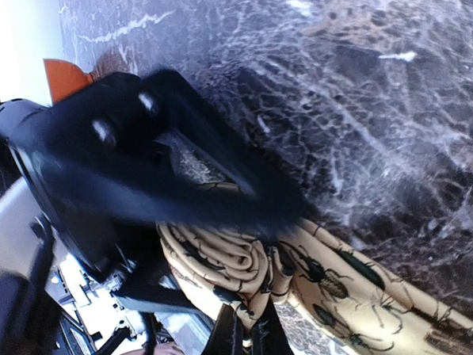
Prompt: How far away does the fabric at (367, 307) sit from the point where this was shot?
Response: 7.1 centimeters

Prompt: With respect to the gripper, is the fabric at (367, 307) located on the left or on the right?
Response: Right

